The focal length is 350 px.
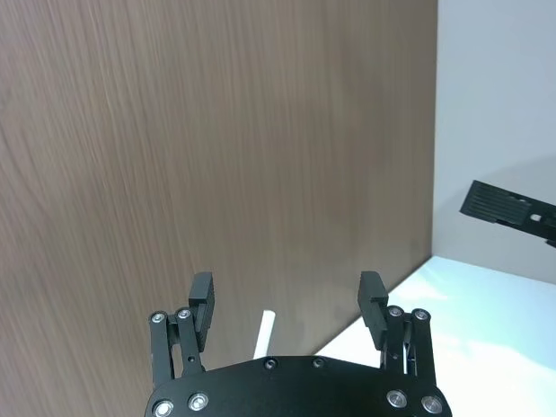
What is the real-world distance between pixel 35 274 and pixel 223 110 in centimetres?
21.4

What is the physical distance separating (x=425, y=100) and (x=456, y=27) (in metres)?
0.128

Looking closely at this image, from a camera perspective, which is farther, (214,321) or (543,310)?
(543,310)

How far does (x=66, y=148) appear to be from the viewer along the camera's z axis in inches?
10.21

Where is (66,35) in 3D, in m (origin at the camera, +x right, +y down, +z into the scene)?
(-0.151, -0.123, 0.248)

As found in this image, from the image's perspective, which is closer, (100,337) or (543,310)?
(100,337)

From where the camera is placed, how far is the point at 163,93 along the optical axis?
0.997 ft

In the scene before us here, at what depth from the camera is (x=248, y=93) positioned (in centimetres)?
36.8

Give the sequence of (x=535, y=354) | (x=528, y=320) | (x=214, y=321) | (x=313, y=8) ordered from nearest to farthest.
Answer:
(x=214, y=321) → (x=313, y=8) → (x=535, y=354) → (x=528, y=320)

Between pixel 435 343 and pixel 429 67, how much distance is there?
470mm

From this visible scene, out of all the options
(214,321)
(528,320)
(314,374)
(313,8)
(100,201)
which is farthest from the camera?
(528,320)

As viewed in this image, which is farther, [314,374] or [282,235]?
[282,235]

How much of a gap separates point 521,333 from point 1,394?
628mm

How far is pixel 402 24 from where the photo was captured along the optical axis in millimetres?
555

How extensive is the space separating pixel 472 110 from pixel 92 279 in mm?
653

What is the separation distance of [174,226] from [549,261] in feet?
2.168

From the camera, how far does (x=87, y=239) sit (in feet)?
0.913

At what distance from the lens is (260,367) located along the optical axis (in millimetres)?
134

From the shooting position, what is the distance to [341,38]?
1.501ft

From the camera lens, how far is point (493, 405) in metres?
0.412

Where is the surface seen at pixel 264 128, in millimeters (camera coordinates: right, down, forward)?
(-15, -87, 389)

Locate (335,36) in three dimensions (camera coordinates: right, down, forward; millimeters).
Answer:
(73, -218, 449)

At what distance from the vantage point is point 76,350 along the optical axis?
0.285m
